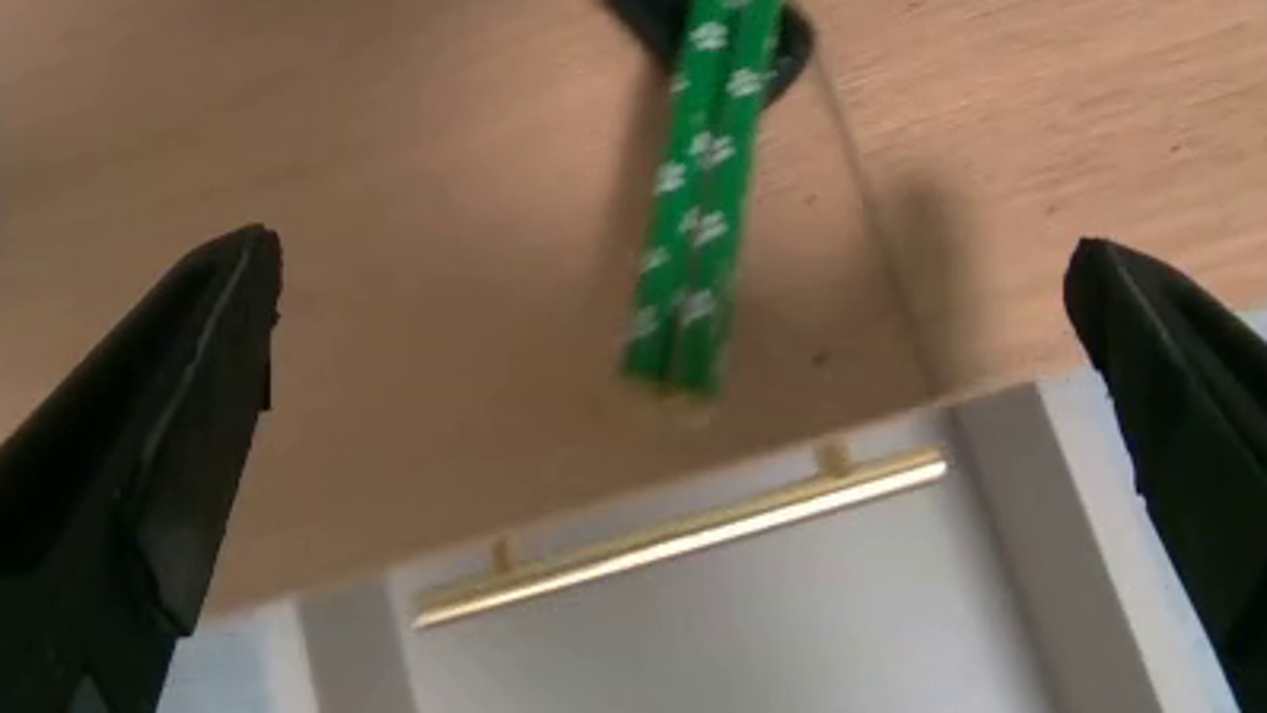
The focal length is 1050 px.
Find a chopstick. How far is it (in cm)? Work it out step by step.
Location: (676, 354)
Edges: (682, 44), (770, 59)
Span in pixels = sqrt((770 - 682)^2 + (59 - 44)^2) = 89 px
True span: about 1.5 cm
Depth = focal length * true span / span in pixels = 1050 * 1.5 / 89 = 17.7 cm
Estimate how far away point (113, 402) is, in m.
0.092
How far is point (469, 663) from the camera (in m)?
0.557
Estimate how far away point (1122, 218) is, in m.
0.181
